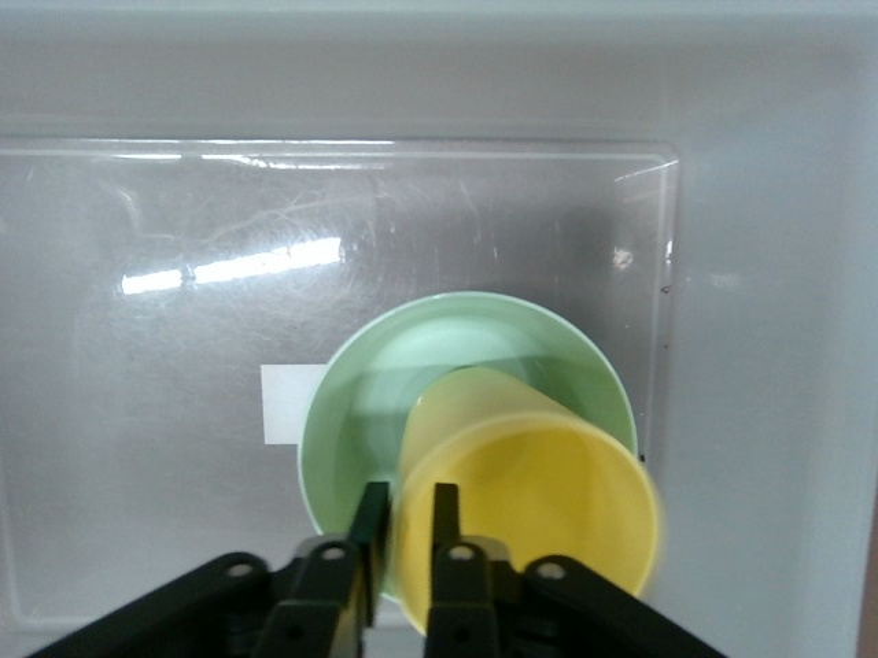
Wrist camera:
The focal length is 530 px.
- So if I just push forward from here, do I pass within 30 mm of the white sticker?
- no
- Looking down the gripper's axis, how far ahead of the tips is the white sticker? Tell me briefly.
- About 64 mm.
